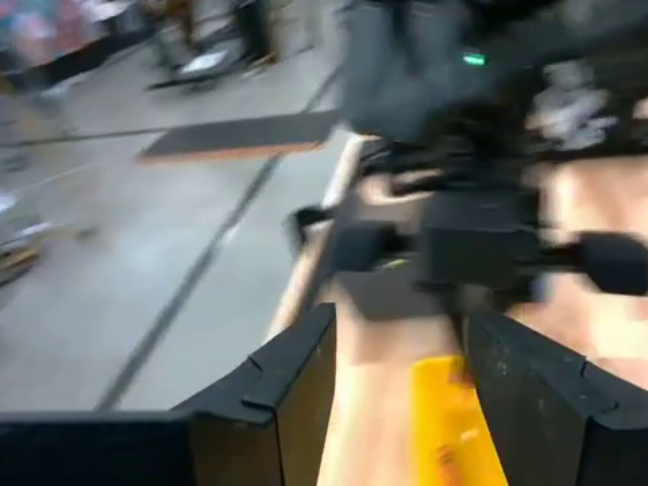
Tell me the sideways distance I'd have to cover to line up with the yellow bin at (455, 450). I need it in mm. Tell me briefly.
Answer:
Should be 60mm to the right.
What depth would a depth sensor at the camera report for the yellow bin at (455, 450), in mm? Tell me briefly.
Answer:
338mm, roughly.
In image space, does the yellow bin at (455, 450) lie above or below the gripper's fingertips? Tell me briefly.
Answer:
In the camera image, the yellow bin at (455, 450) is below the gripper's fingertips.
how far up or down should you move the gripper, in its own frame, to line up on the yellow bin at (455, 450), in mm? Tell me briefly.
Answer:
Roughly 208mm down.
